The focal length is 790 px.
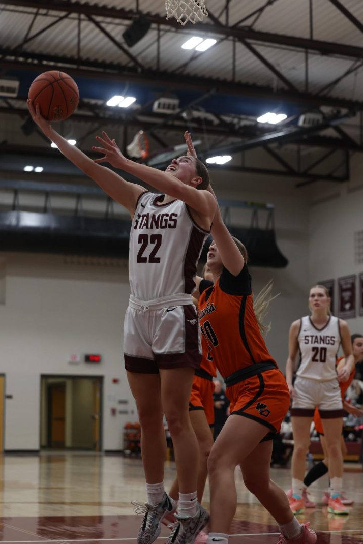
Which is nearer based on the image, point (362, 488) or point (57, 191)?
point (362, 488)

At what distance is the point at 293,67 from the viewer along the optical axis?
20135 millimetres

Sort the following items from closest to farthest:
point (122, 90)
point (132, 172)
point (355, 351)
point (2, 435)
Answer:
point (132, 172), point (355, 351), point (122, 90), point (2, 435)

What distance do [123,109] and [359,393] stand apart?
29.7ft

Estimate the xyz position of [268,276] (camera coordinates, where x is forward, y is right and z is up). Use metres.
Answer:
(27.23, 2.99, -0.15)

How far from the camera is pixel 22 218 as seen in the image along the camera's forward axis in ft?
74.6

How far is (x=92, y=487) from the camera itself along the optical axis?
10.8m

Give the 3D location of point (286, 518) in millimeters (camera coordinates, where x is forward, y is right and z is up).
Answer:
(4570, 604, -1418)

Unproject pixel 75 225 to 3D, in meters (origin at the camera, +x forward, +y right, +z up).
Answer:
(23.30, -3.11, 1.35)

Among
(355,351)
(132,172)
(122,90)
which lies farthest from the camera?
(122,90)

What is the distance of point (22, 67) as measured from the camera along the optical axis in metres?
16.6

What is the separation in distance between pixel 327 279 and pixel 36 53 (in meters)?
12.4

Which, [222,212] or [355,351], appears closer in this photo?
[355,351]

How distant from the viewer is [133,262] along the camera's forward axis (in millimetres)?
4382

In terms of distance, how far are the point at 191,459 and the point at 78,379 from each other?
24.2 metres

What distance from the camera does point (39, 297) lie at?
80.9 feet

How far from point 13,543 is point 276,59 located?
1658 cm

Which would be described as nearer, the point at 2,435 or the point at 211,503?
the point at 211,503

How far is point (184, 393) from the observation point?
423cm

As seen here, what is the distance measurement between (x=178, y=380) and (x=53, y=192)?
21.1 meters

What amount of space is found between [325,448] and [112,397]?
1703cm

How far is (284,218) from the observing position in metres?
27.5

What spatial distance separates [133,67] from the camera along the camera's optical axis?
19.8m
